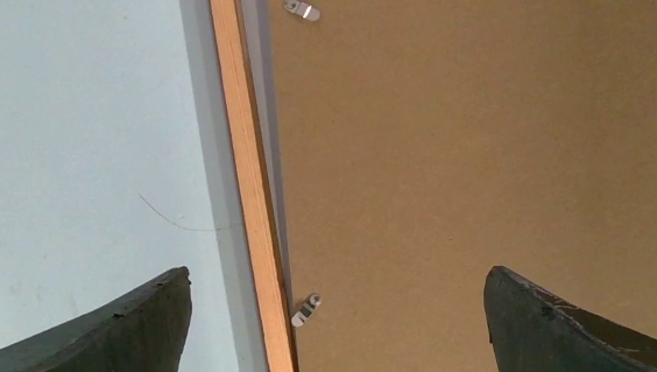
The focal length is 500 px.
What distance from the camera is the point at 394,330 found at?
312 mm

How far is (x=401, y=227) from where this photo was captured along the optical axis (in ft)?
1.016

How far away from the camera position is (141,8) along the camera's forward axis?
322mm

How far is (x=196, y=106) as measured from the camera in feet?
1.065

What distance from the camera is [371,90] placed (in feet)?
1.011

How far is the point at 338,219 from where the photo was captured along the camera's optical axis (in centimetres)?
30.9

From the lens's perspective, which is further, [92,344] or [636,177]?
[636,177]

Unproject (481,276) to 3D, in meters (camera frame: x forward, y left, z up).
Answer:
(0.310, -0.097, -0.057)

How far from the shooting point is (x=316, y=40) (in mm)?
308

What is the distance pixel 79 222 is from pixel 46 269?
1.33 inches

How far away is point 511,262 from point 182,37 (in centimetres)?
25.2

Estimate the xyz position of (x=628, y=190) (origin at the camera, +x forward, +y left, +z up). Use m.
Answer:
(0.299, -0.183, -0.003)

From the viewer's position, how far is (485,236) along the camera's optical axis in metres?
0.309

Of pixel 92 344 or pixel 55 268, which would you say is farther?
pixel 55 268

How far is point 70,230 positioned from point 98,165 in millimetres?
42

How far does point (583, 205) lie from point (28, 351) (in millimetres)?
301

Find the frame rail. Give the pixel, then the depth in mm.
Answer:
(247, 203), 317 mm
